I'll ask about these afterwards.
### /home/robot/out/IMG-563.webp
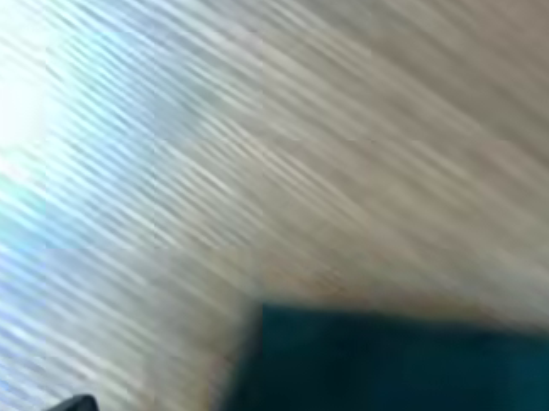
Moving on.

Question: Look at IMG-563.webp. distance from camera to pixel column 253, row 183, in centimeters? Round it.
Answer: The depth is 14 cm.

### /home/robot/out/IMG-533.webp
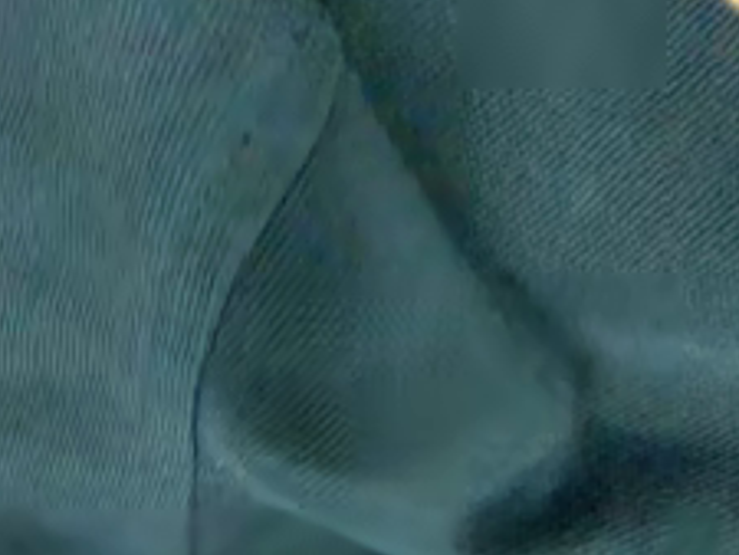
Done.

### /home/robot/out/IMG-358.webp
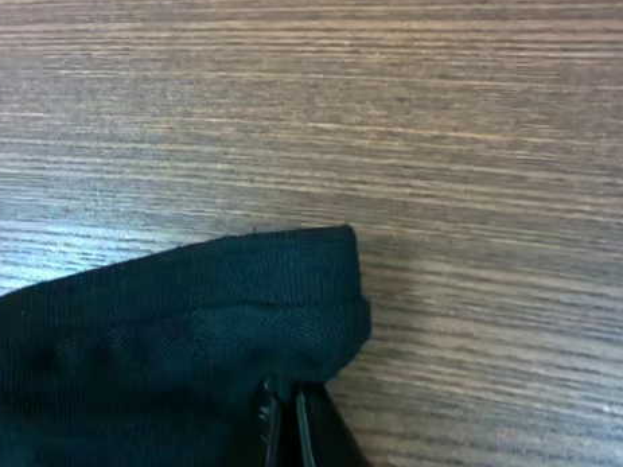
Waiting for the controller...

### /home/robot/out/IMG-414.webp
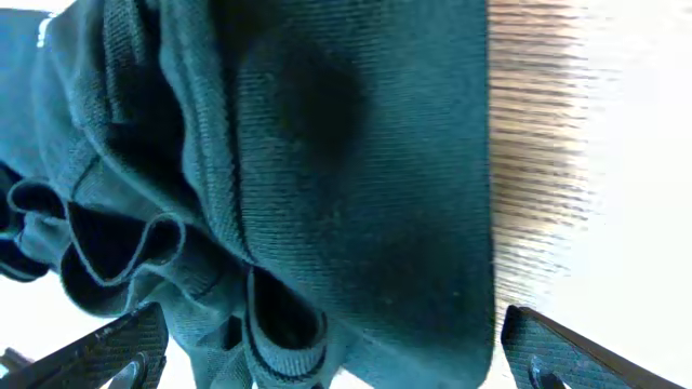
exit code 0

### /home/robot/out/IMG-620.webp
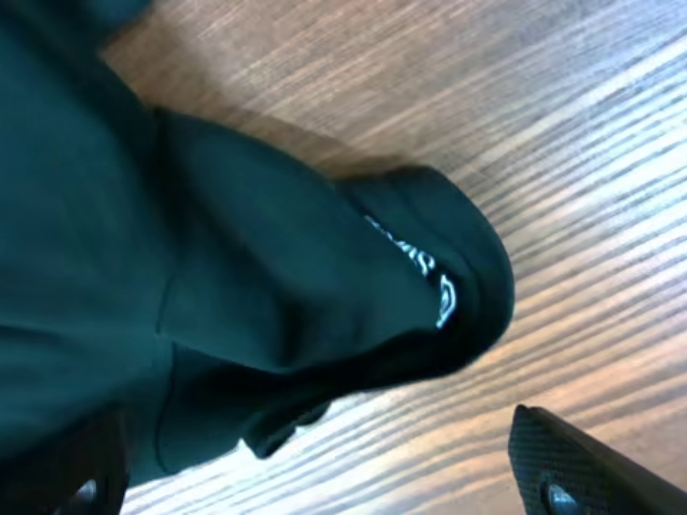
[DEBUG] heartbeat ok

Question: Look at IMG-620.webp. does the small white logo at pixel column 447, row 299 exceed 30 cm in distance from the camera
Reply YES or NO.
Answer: NO

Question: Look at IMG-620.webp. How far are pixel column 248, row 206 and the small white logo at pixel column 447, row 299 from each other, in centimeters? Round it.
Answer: They're about 8 cm apart.

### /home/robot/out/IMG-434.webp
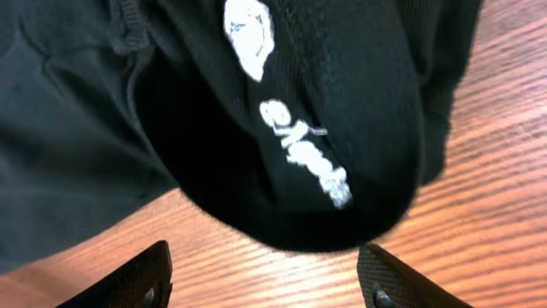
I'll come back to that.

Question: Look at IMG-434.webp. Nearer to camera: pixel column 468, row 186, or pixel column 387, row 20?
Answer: The closer one is pixel column 387, row 20.

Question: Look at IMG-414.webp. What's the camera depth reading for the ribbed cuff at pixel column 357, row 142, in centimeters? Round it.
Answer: Estimated at 7 cm.

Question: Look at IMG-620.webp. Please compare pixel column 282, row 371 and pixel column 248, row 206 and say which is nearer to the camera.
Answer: Pretty sure it's pixel column 248, row 206.

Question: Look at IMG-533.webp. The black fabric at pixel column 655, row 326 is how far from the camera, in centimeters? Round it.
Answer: It's about 12 cm away.

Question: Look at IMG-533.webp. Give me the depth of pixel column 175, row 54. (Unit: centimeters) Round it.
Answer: That's 12 cm.

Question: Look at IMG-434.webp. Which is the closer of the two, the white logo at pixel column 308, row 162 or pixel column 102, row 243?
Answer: It's the white logo at pixel column 308, row 162.

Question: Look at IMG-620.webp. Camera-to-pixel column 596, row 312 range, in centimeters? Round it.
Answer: Close to 18 cm.

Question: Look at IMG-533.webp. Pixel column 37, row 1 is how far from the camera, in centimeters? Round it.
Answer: 12 cm.

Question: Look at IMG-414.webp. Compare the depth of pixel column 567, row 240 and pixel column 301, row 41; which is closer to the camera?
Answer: Pixel column 301, row 41, I think.

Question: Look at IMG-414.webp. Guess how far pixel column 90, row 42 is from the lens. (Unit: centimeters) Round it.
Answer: Looks like 8 cm.

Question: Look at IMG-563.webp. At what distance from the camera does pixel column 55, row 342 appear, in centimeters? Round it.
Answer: 13 cm or so.

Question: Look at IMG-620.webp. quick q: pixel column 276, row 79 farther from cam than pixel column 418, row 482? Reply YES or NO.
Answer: NO

